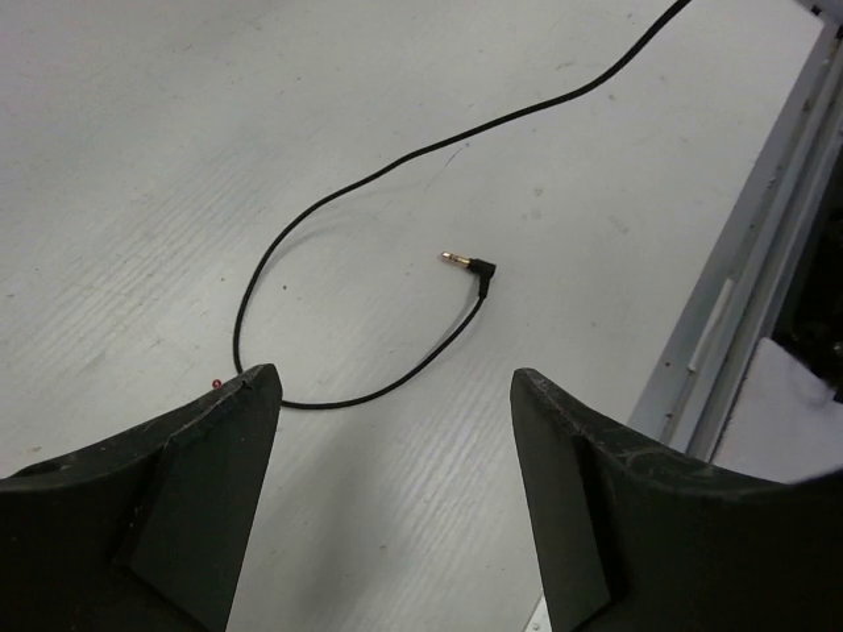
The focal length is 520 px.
What is the remaining forward travel for the fingers to reach the plug @ (472, 269)?
A: 11 centimeters
B: 7 centimeters
C: 5 centimeters
=> A
side-to-side offset of the plug @ (472, 269) from fingertips
A: 4 centimeters right
B: 4 centimeters left
=> A
